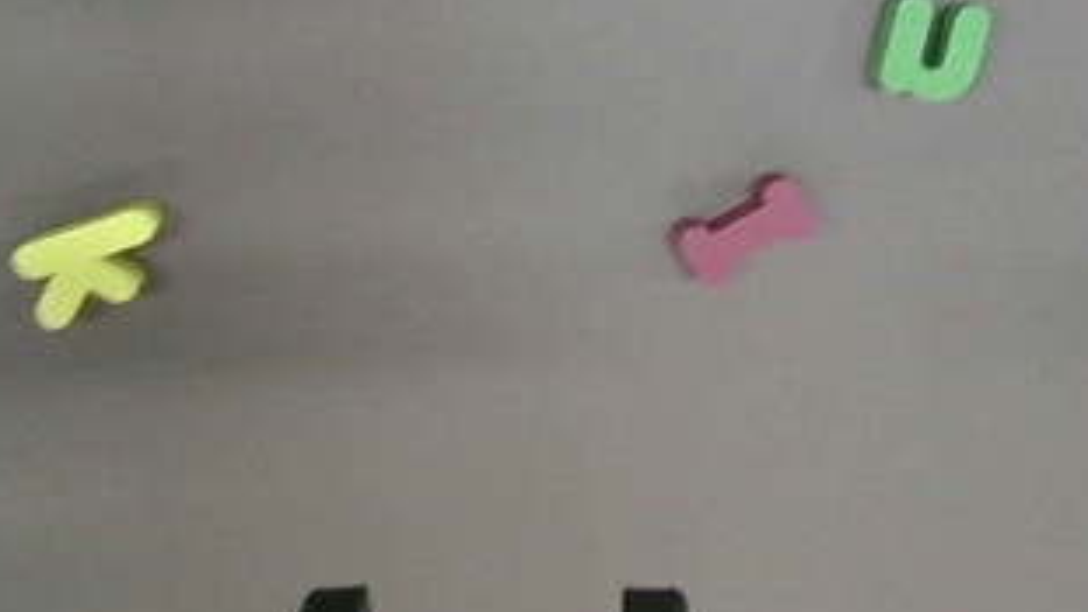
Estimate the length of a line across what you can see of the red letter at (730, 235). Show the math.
True span ≈ 3.2 cm
Edges: (685, 259), (803, 197)
Span in the image = √((803 - 685)² + (259 - 197)²) = 133 px
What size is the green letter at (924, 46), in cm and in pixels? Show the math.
True span ≈ 2.6 cm
Edges: (876, 37), (983, 58)
Span in the image = √((983 - 876)² + (58 - 37)²) = 109 px
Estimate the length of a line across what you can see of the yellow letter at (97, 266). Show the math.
True span ≈ 2.1 cm
Edges: (79, 221), (112, 302)
Span in the image = √((112 - 79)² + (302 - 221)²) = 87 px
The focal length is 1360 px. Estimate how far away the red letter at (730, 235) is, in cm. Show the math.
Distance from the camera = focal length · true span / span in the image = 1360 · 3.2 / 133 = 32.7 cm
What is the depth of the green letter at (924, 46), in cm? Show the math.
Distance from the camera = focal length · true span / span in the image = 1360 · 2.6 / 109 = 32.4 cm
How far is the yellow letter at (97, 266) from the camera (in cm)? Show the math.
Distance from the camera = focal length · true span / span in the image = 1360 · 2.1 / 87 = 32.8 cm
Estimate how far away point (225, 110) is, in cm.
31.6
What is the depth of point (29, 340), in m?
0.33
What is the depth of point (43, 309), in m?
0.32
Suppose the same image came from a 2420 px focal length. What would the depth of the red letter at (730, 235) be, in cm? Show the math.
Distance from the camera = focal length · true span / span in the image = 2420 · 3.2 / 133 = 58.2 cm
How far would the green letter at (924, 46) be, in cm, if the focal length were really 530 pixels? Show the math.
Distance from the camera = focal length · true span / span in the image = 530 · 2.6 / 109 = 12.6 cm
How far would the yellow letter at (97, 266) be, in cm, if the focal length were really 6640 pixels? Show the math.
Distance from the camera = focal length · true span / span in the image = 6640 · 2.1 / 87 = 160.3 cm
